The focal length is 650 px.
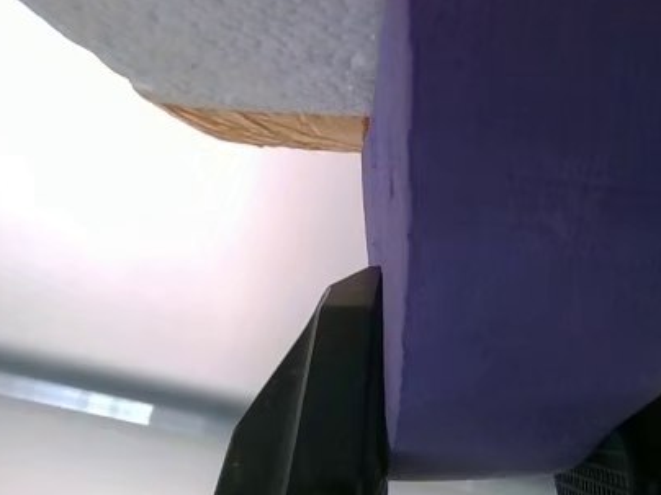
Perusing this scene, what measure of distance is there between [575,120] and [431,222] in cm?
1.5

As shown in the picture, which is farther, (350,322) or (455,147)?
(350,322)

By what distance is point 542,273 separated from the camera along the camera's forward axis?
5.5 cm

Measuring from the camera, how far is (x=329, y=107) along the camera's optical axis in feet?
0.30

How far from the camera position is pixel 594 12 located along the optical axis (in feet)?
0.16

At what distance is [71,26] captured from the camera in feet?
0.26

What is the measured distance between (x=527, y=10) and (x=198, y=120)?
0.216ft

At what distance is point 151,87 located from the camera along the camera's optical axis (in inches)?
3.68

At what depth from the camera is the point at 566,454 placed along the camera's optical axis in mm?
69

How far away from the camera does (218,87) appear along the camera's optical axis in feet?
0.30

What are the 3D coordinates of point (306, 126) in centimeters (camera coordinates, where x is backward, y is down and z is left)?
(-10.0, -1.9, 0.3)

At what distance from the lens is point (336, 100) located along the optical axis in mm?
87

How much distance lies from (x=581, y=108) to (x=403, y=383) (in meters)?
0.03

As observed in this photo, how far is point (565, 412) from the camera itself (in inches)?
2.46

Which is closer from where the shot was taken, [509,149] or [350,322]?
[509,149]

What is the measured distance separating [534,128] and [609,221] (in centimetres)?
1.1

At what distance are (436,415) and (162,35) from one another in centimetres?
5.4

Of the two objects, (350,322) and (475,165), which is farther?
(350,322)

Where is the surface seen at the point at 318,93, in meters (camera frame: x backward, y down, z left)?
(-0.087, -0.021, 0.001)

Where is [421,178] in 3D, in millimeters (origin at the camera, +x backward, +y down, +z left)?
(-54, -6, -8)

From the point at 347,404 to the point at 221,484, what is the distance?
1.4cm
